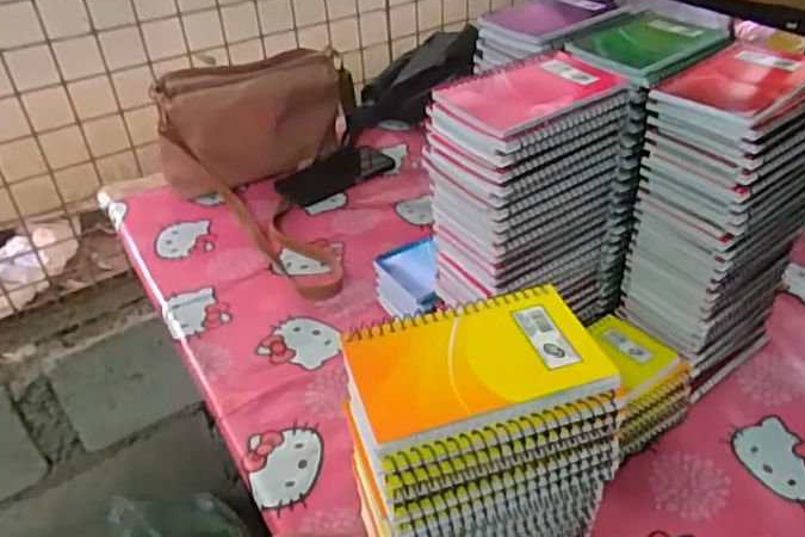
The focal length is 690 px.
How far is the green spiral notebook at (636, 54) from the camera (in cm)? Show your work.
Edges: (564, 47), (728, 33)
Physical size ≈ 14.5 cm
Apparent size = sqrt((728 - 564)^2 + (47 - 33)^2) = 165 px
Distance = focal length * physical size / apparent size = 690 * 14.5 / 165 = 60.6 cm
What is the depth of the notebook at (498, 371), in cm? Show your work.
Edges: (348, 400), (589, 334)
Physical size ≈ 13.5 cm
Apparent size = sqrt((589 - 348)^2 + (400 - 334)^2) = 250 px
Distance = focal length * physical size / apparent size = 690 * 13.5 / 250 = 37.3 cm
